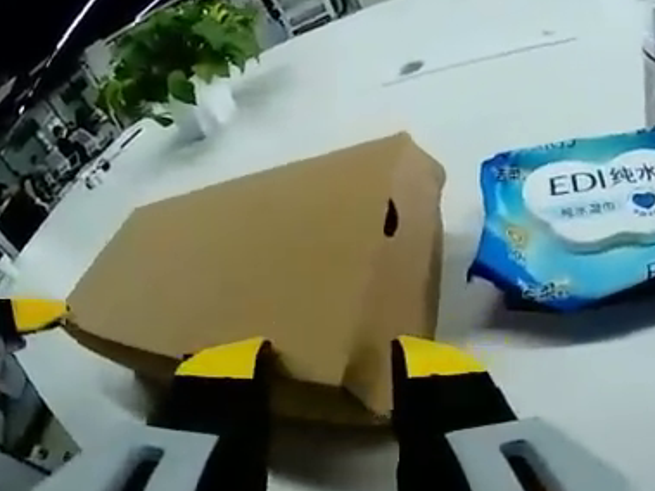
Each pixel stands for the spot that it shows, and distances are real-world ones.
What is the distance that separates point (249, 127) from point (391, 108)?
0.309 meters

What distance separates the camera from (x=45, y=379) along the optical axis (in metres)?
0.393

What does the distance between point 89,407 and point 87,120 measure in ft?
20.677

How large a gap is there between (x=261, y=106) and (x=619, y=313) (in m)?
0.697

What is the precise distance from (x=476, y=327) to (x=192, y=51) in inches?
25.78

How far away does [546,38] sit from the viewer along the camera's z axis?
362 millimetres

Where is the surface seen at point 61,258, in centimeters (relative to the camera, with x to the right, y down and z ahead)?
(-65.1, 6.2, 72.6)

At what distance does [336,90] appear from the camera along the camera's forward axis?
1.827 ft

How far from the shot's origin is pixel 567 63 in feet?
1.020

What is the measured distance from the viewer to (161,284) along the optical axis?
7.84 inches

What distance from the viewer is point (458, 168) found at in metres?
0.297

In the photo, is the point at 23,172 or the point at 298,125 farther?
the point at 23,172

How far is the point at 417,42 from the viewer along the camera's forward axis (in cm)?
55.1

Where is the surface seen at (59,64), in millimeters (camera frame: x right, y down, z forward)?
(-4560, -2782, 4327)

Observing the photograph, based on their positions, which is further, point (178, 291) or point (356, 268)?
point (178, 291)

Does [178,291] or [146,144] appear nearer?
[178,291]

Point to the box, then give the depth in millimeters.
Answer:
(277, 267), 161 millimeters

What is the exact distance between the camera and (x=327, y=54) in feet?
2.461
